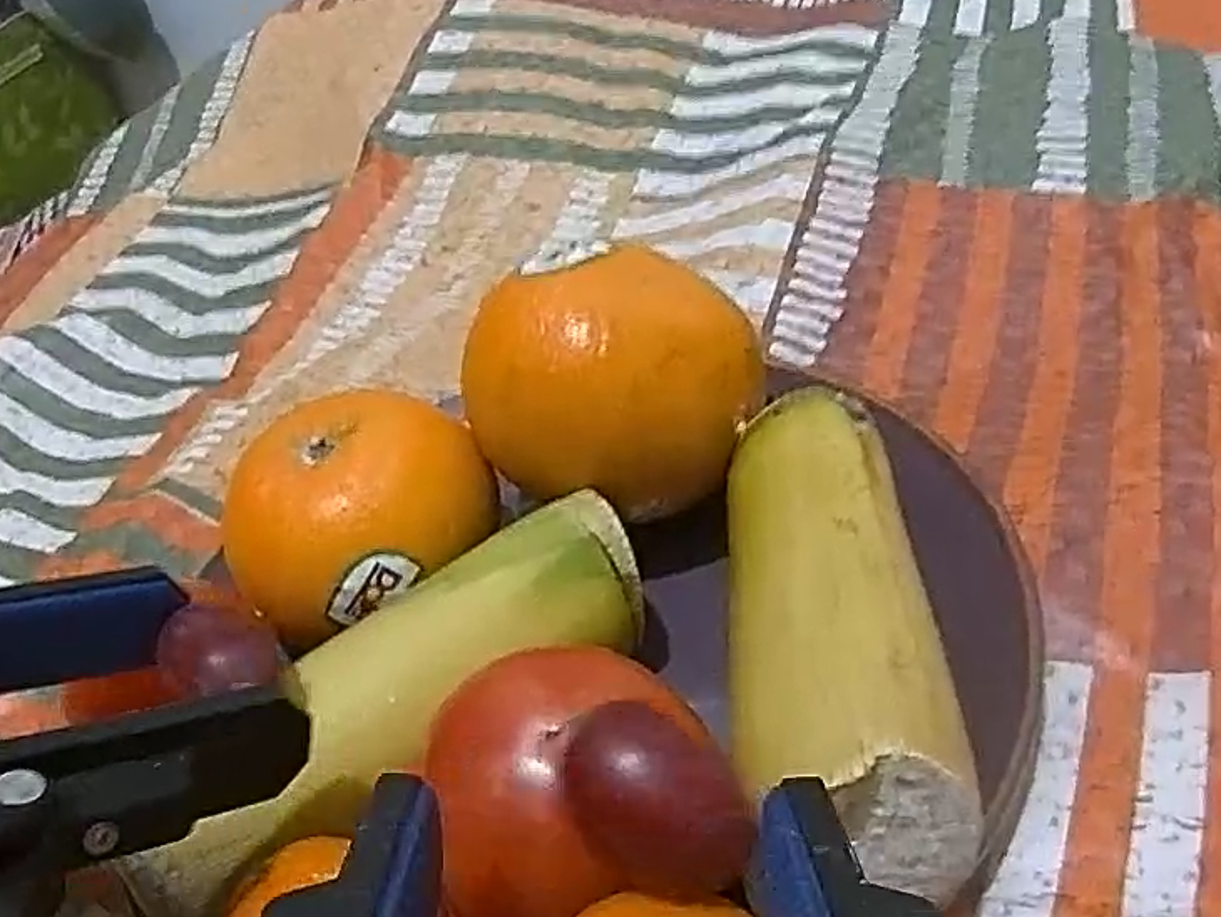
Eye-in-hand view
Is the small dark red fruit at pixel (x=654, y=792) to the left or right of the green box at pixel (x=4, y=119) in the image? right
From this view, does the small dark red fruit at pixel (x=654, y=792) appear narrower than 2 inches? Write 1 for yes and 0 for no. 1
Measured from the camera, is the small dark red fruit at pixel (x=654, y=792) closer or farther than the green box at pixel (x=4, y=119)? closer
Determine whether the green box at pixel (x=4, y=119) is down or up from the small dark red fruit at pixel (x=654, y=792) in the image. up
